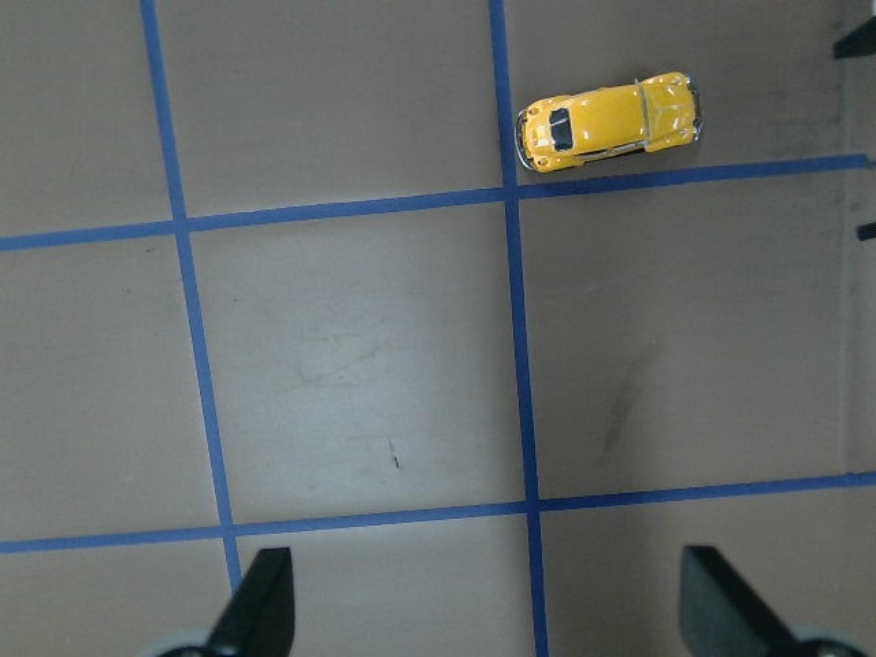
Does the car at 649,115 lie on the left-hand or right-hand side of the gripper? right
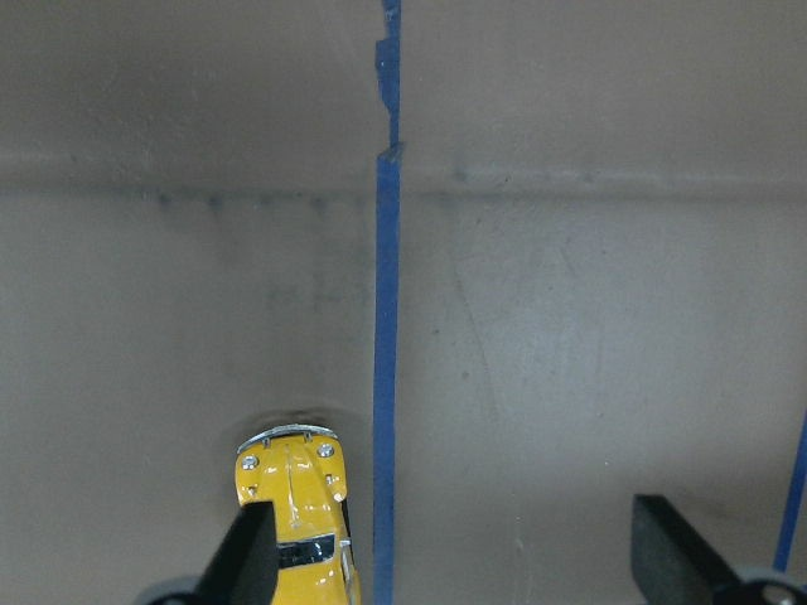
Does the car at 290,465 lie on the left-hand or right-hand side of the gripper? left
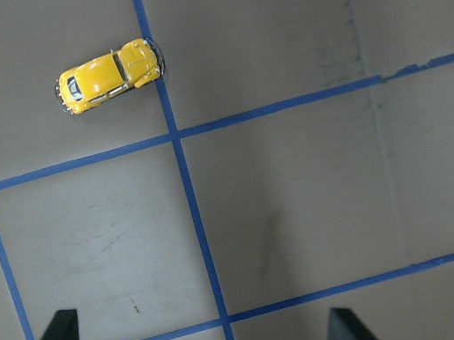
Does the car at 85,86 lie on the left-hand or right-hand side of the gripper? left
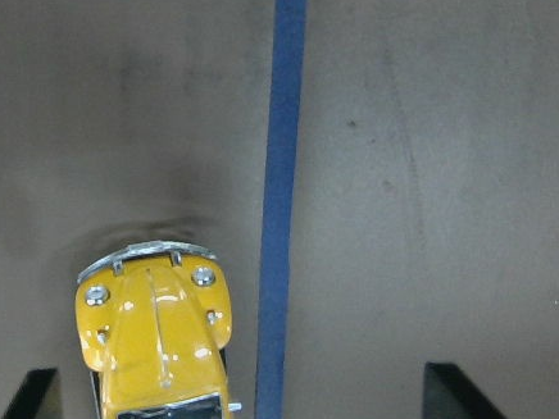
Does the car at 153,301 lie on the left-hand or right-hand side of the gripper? left
